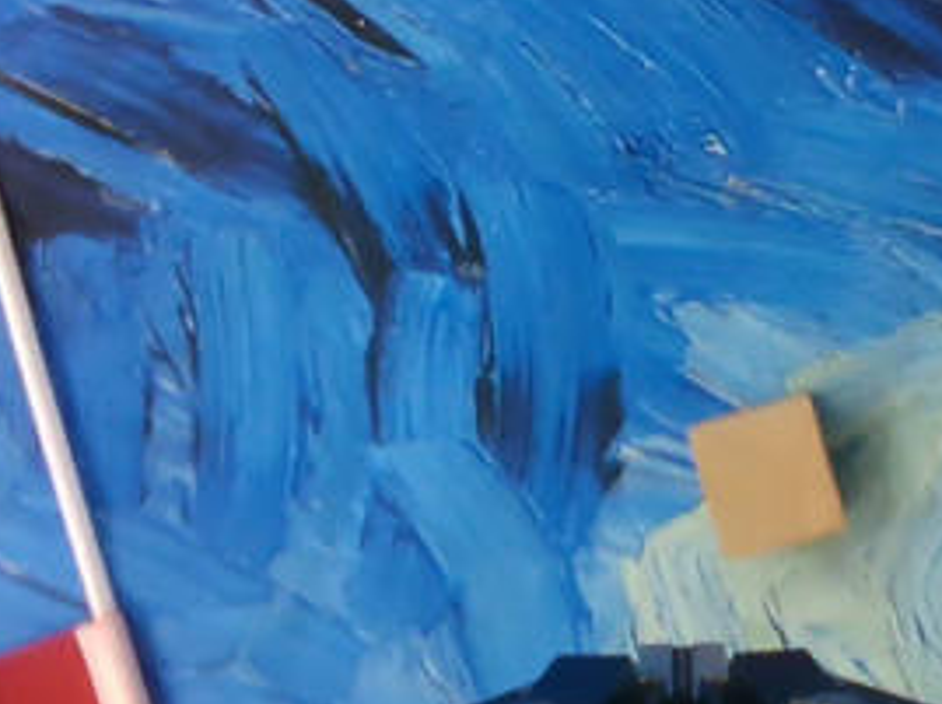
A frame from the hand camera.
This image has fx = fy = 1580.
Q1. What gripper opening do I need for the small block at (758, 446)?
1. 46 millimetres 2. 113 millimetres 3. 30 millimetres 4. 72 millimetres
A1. 3

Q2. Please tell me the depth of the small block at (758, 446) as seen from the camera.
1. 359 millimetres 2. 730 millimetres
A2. 1

